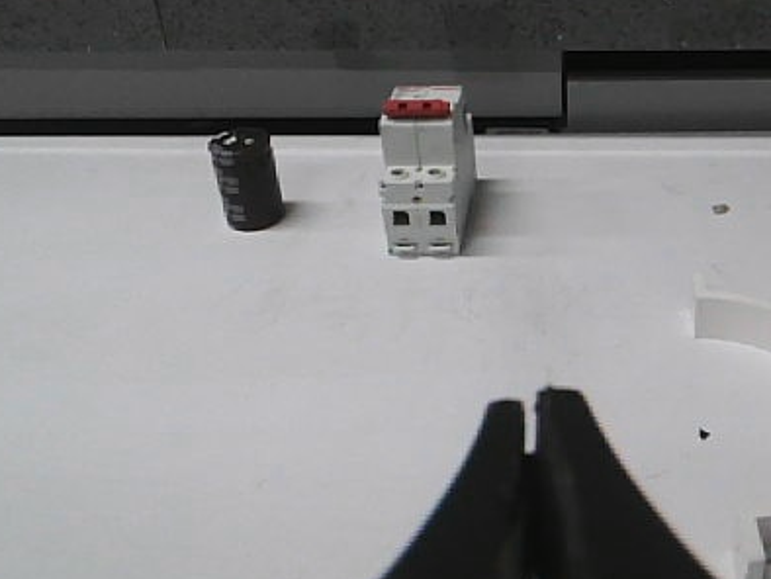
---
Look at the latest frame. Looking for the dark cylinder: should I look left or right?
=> left
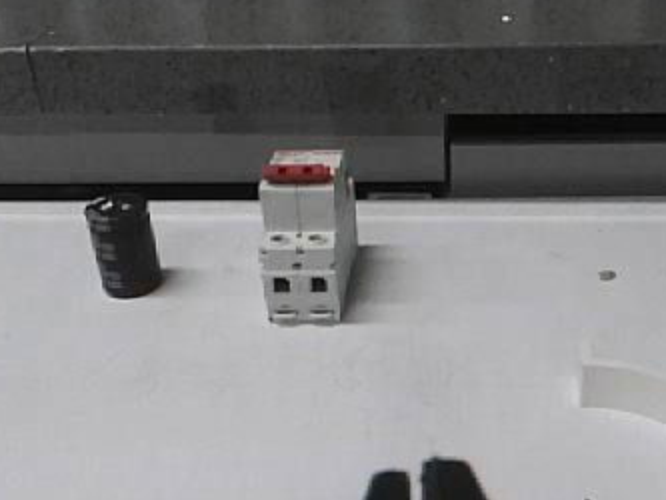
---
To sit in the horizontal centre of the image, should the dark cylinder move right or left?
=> right
